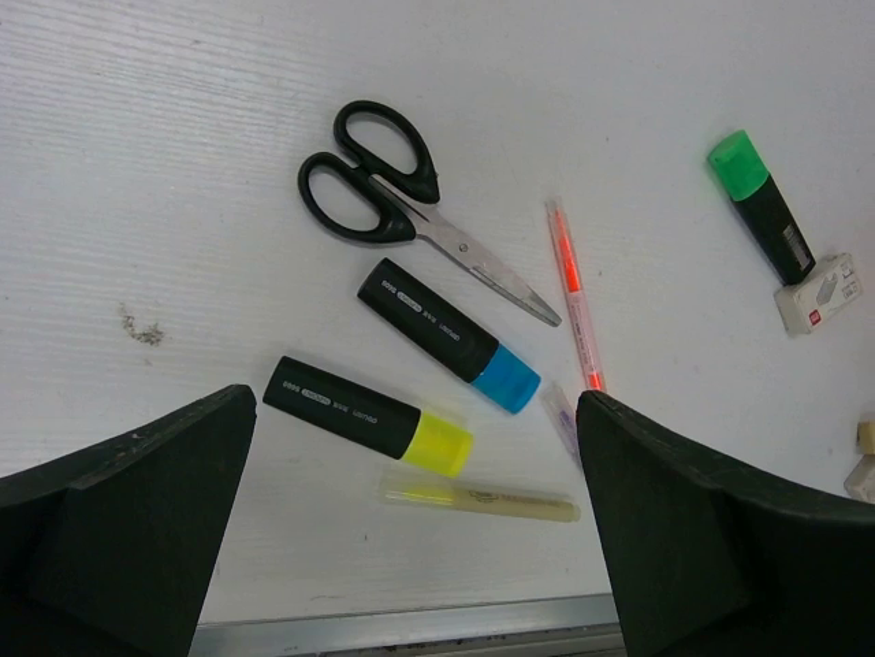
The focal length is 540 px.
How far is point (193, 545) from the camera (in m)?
0.11
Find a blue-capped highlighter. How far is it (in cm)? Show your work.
Position in the image: (449, 337)
Edge pixels: (367, 275), (530, 398)
Span in pixels = √((530 − 367)² + (398 − 275)²) = 204 px
True span ≈ 10.6 cm
Depth = focal length × true span / span in pixels = 540 × 10.6 / 204 = 28.1 cm
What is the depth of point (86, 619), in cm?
7.9
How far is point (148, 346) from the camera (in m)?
0.24
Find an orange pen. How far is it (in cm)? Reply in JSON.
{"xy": [574, 294], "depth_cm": 29.3}
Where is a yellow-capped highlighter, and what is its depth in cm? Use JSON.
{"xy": [367, 408], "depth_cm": 25.5}
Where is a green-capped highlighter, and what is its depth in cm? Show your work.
Position in the image: (762, 205)
Edge pixels: (744, 221), (783, 197)
Span in pixels = √((783 − 744)² + (221 − 197)²) = 46 px
True span ≈ 2.7 cm
Depth = focal length × true span / span in pixels = 540 × 2.7 / 46 = 31.7 cm
